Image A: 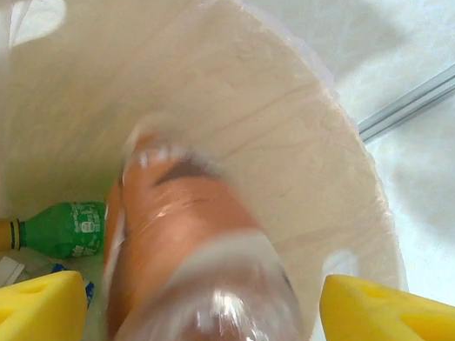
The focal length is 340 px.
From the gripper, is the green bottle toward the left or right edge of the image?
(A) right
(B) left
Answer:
B
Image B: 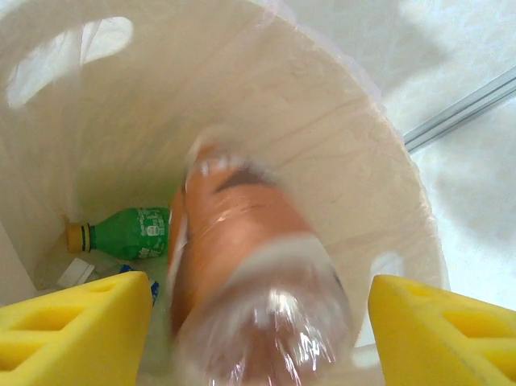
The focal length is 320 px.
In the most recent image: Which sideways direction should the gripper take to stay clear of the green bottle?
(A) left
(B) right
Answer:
B
